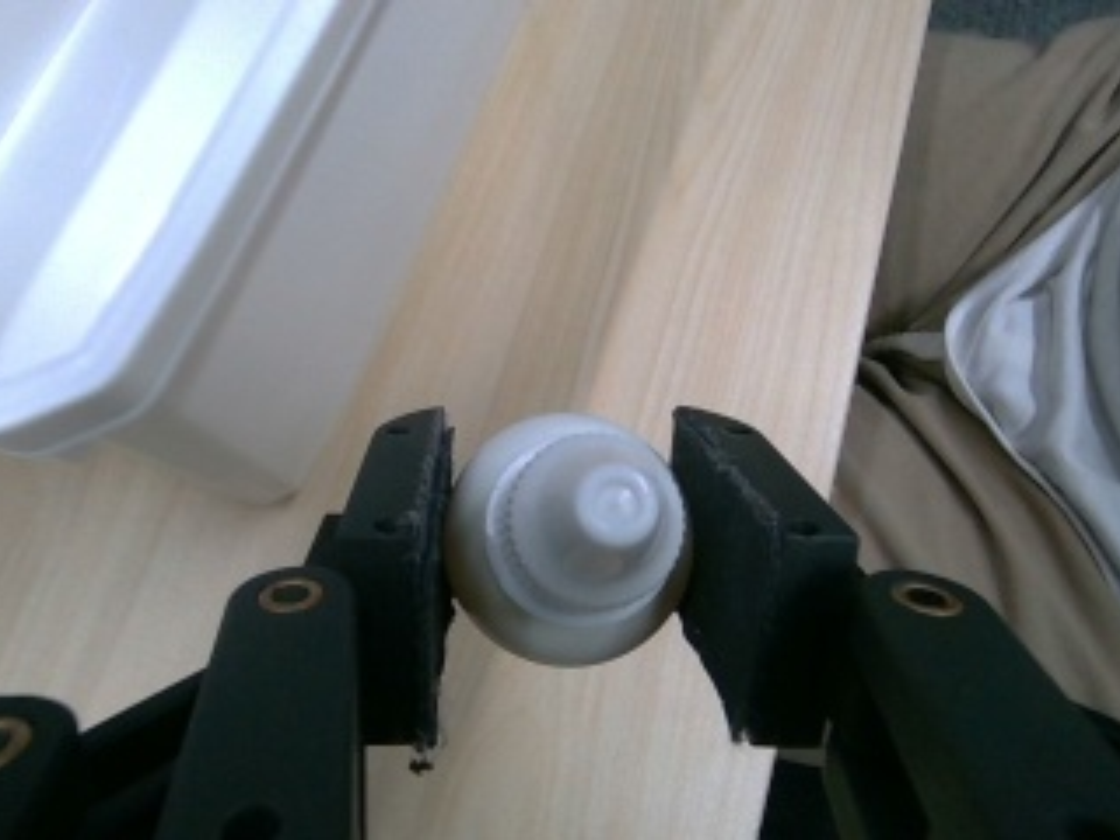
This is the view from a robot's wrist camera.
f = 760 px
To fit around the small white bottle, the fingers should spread 0.029 m.
